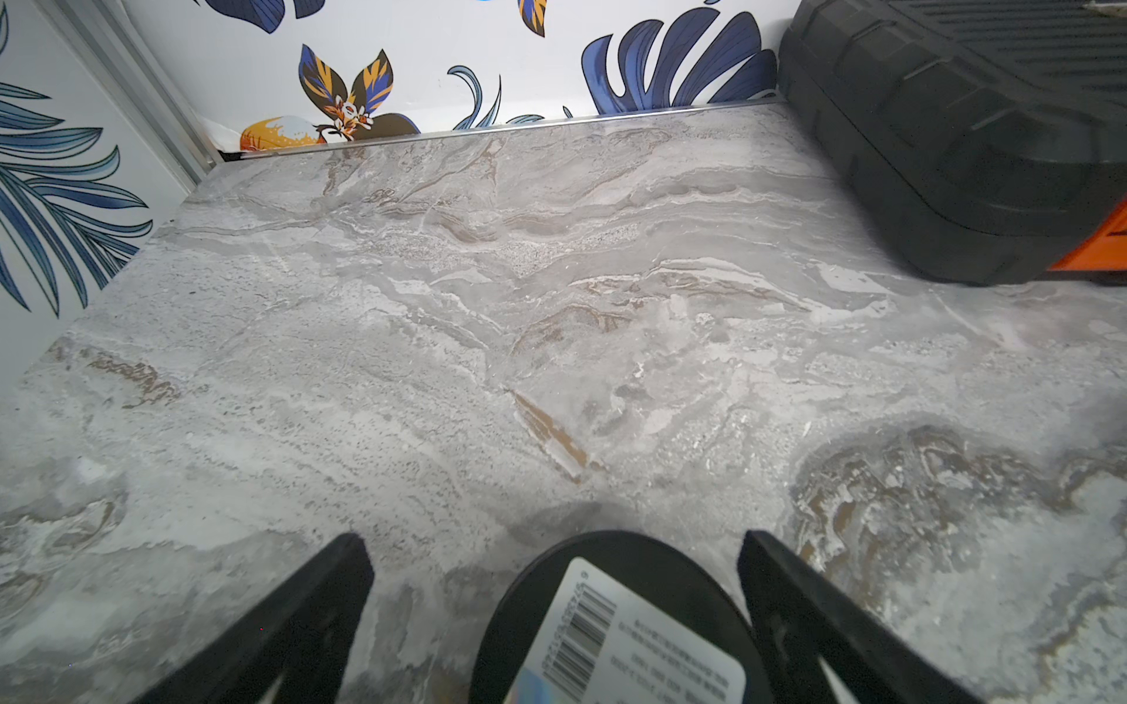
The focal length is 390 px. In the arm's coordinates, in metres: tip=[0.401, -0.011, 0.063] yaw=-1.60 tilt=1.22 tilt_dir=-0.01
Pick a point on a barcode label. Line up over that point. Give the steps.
Barcode label: pixel (569, 670)
Where the gripper would land: (560, 590)
Offset right in the image ≈ 0.002 m
Offset up in the image ≈ -0.018 m
Image right, in the arm's axes = (cos(yaw), sin(yaw)) = (cos(-1.60), sin(-1.60)) = (-0.029, -1.000)
Image up, in the arm's axes = (-sin(yaw), cos(yaw)) = (1.000, -0.029)
Move = offset right × image right + offset up × image up = 0.002 × (-0.029, -1.000) + (-0.018) × (1.000, -0.029) = (-0.018, -0.001) m
New position = tip + move = (0.401, -0.011) + (-0.018, -0.001) = (0.383, -0.012) m
Distance to move = √((-0.018)² + (-0.001)²) = 0.018 m
Already lined up (within 0.02 m)? 0.018 < 0.02, so yes
